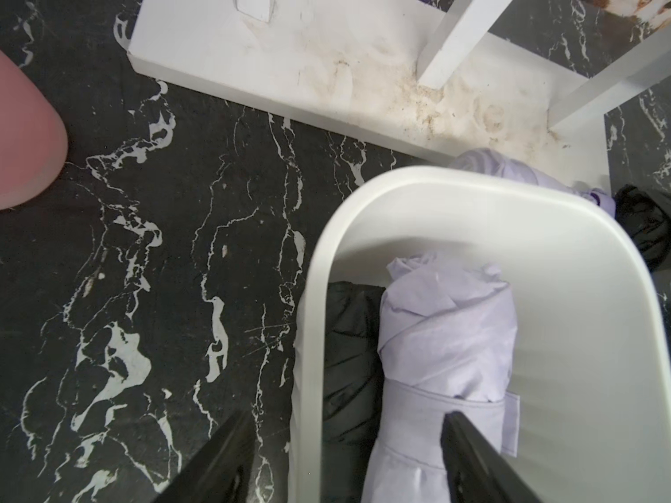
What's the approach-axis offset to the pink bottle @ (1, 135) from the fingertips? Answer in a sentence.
The along-axis distance from the fingertips to the pink bottle @ (1, 135) works out to 94 mm.
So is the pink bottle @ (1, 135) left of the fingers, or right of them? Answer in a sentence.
To line up with the pink bottle @ (1, 135), the gripper must shift left.
